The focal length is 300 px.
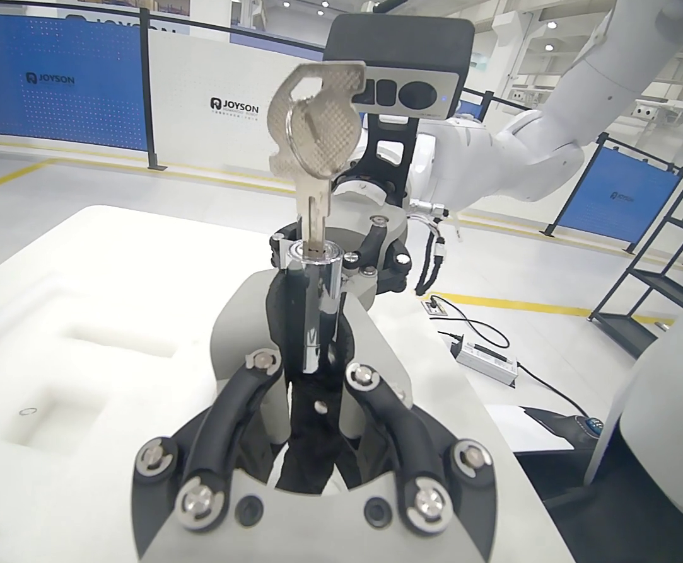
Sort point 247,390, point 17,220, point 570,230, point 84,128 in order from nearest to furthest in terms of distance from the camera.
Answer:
point 247,390 → point 17,220 → point 84,128 → point 570,230

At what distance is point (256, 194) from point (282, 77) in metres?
0.982

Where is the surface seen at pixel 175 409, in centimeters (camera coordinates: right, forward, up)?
(-12.2, 20.5, -9.4)

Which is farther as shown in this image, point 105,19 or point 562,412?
point 105,19

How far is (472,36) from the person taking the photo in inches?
5.29

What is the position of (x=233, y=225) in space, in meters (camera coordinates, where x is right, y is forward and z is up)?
(-0.742, 2.049, 0.390)

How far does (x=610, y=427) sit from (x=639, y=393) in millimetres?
126

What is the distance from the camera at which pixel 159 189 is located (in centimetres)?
231.1

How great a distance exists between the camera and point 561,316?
6.744 feet

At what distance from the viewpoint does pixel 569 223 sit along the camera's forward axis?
12.576 feet

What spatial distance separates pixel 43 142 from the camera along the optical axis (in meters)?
2.484

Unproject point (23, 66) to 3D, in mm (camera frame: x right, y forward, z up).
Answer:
(-2615, 2136, 1811)

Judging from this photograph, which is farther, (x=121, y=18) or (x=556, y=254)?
(x=556, y=254)

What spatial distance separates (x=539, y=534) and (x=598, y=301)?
9.250ft

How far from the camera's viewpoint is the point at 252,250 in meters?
0.524

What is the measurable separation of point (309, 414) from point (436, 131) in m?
0.294

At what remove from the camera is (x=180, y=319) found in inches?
11.34

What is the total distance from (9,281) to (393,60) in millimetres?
444

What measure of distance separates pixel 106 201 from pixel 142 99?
114.1 cm

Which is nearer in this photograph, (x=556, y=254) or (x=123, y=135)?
(x=123, y=135)

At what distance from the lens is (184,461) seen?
6.5 cm

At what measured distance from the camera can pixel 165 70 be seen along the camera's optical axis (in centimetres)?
237.3

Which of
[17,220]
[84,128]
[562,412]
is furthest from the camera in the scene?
[84,128]
